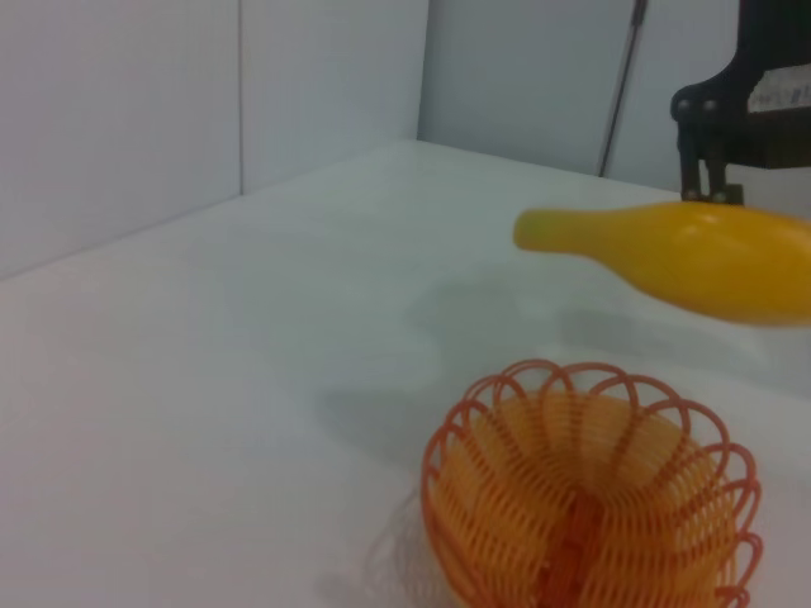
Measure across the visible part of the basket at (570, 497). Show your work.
Real size ≈ 14.1 cm
Edge pixels: (421, 483), (759, 483)
Apparent size = 759 - 421 = 338 px
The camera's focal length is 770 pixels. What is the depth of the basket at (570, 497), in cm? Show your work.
Distance = focal length * real size / apparent size = 770 * 14.1 / 338 = 32.1 cm
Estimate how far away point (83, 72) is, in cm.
51.6
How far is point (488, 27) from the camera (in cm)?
91.4
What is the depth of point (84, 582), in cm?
29.4
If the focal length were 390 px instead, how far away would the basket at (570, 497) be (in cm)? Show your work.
Distance = focal length * real size / apparent size = 390 * 14.1 / 338 = 16.3 cm
